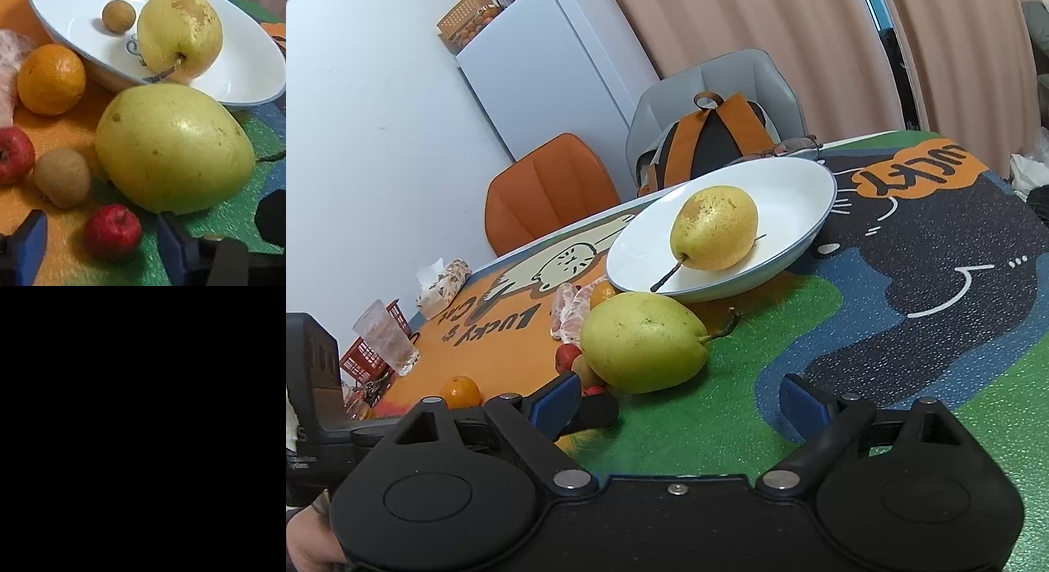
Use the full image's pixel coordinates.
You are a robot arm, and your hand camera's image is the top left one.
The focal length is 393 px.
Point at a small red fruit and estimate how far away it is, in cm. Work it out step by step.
Location: (113, 232)
Edge pixels: (83, 231), (142, 231)
Size in the image = 142 - 83 = 59 px
Physical size: about 2.5 cm
Distance from the camera = focal length * physical size / size in the image = 393 * 2.5 / 59 = 16.7 cm
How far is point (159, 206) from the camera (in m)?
0.17
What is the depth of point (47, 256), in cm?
16.1
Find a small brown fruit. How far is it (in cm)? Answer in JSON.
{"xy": [119, 15], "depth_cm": 29.5}
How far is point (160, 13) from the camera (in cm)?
24.0
